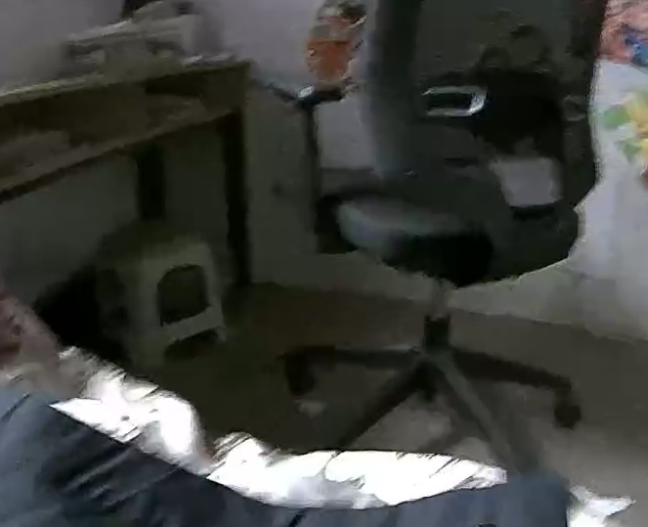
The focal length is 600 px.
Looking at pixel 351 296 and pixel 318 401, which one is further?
pixel 351 296

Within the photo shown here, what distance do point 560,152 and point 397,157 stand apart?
0.960ft

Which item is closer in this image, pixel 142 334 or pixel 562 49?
pixel 562 49

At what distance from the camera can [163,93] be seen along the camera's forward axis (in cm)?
135.0

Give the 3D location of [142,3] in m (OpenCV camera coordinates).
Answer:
(-0.494, -0.782, 1.593)

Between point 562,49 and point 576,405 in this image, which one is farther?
point 576,405

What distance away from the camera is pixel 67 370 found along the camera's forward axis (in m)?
0.629

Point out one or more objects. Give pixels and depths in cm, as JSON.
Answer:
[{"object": "small stool", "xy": [169, 293], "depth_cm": 148.5}]

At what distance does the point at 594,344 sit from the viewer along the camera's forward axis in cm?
161.9

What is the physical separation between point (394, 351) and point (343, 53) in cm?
91.2

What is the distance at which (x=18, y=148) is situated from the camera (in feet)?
2.933

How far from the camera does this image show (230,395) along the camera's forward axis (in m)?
1.355

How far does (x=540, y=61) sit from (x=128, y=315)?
1112mm

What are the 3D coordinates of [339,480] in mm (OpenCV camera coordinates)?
(14, 159, 424)

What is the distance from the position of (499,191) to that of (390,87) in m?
0.212

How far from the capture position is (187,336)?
60.12 inches

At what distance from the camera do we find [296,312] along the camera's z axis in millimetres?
1763

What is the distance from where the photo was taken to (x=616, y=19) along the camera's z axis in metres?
1.419
